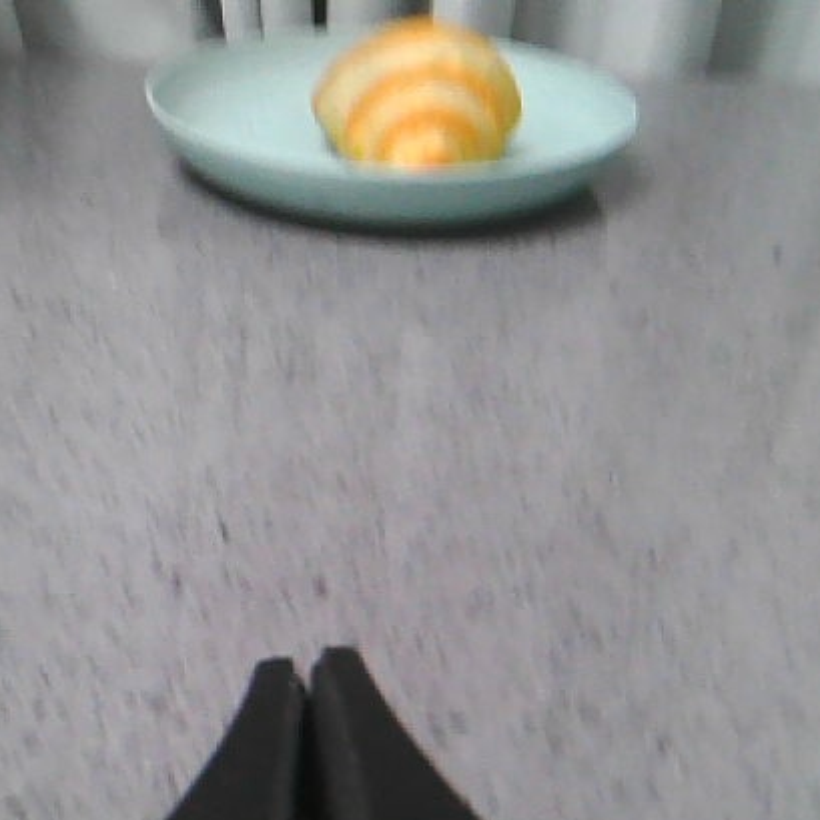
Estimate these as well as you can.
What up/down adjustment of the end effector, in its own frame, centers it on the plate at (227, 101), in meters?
0.066m up.

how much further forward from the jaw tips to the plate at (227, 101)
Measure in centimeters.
38.9cm.

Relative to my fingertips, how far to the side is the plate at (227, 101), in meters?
0.034m to the left.

